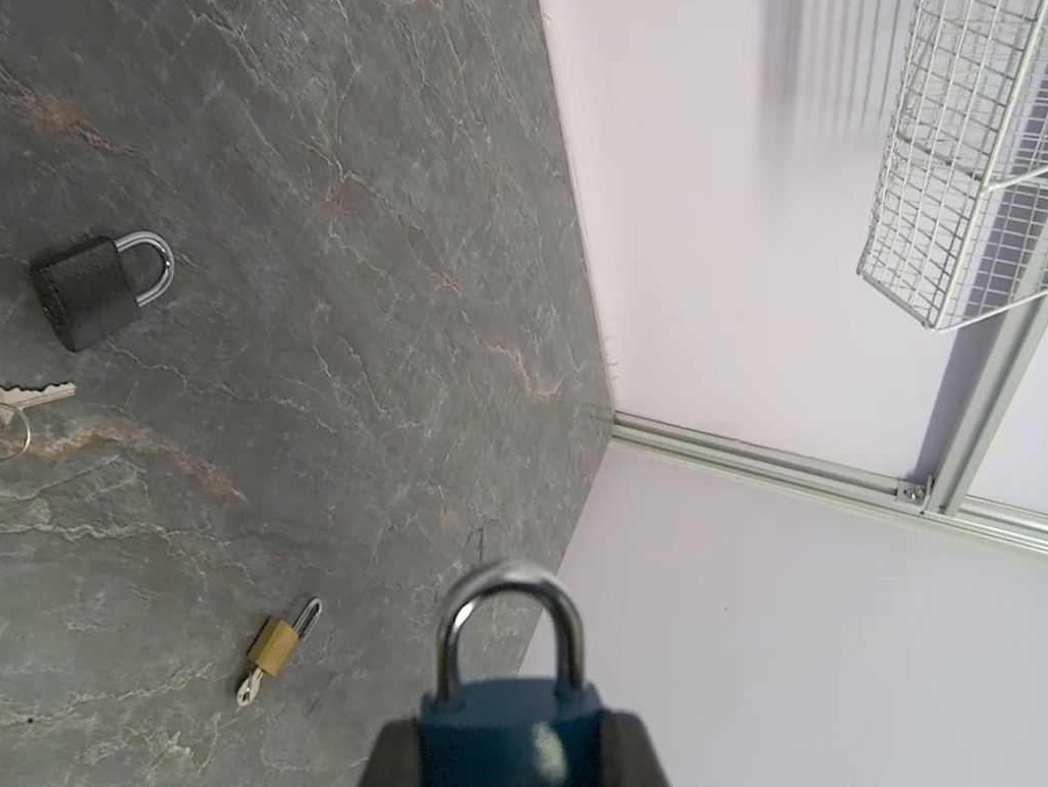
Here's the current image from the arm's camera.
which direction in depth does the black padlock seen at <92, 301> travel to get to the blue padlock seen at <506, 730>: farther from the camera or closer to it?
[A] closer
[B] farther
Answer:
[A]
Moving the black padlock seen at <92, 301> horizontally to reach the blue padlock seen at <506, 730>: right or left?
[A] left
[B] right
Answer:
[B]
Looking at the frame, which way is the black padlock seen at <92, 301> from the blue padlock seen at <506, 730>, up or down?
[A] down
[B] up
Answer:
[B]
